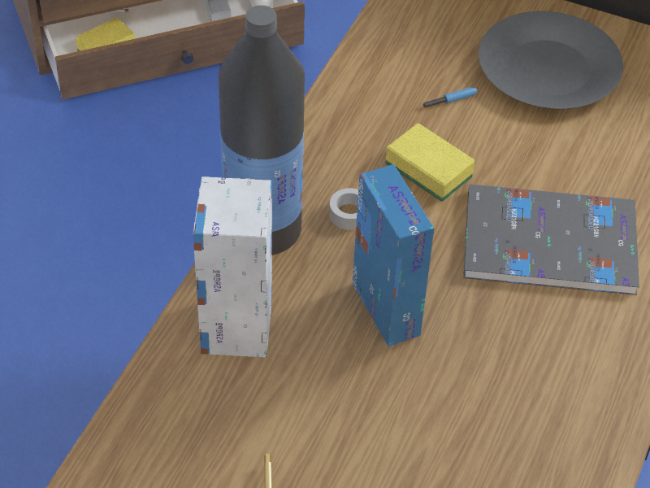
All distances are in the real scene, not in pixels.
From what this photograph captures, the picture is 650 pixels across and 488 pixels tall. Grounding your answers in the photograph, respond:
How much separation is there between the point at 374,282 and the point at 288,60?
9.92 inches

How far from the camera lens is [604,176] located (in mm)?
1700

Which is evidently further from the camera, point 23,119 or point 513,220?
point 23,119

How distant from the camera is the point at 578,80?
70.99 inches

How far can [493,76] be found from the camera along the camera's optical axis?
5.853 feet

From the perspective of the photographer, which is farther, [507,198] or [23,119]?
[23,119]

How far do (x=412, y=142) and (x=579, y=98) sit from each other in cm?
23.3

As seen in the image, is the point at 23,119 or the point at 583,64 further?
the point at 23,119

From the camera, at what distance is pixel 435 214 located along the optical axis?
1.654 metres

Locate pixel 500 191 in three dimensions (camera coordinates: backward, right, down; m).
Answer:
(-1.660, 0.202, -0.061)

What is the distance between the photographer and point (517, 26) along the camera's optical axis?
1.852 meters

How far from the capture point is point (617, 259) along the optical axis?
62.89 inches

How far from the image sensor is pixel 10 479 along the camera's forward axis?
8.205 ft

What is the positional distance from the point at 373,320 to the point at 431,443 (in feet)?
0.540

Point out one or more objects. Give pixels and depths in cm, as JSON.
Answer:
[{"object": "plug", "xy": [452, 97], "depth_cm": 176.9}, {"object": "bottle", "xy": [265, 119], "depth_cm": 144.6}]

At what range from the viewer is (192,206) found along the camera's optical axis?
2.928 m

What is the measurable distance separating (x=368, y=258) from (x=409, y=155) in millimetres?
213

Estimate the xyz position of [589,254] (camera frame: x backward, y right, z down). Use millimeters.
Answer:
(-1601, 295, 12)
